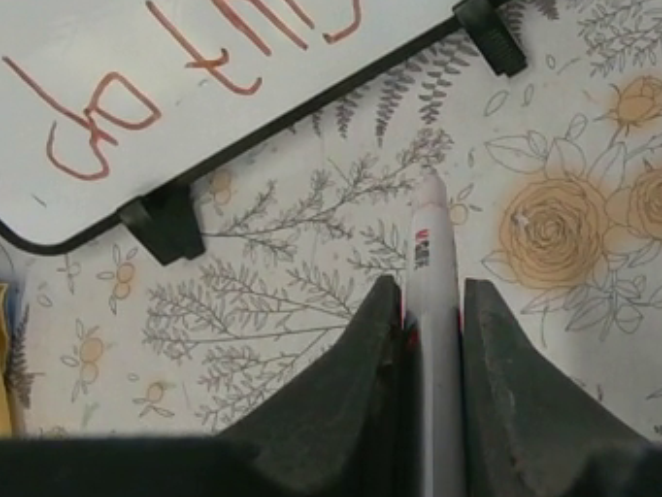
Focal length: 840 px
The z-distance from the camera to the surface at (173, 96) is 332 mm.
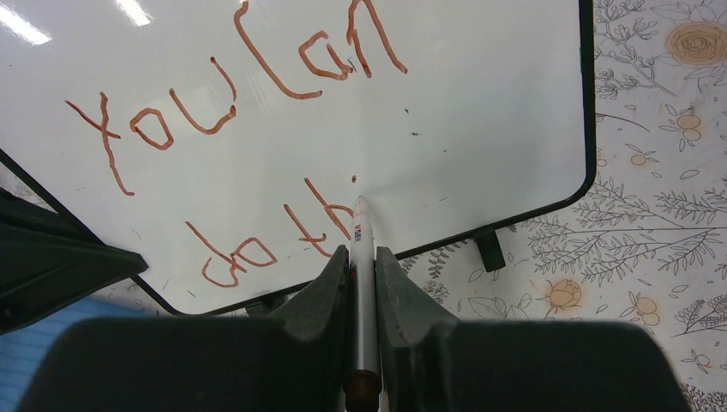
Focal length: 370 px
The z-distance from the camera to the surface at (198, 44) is 168 mm.
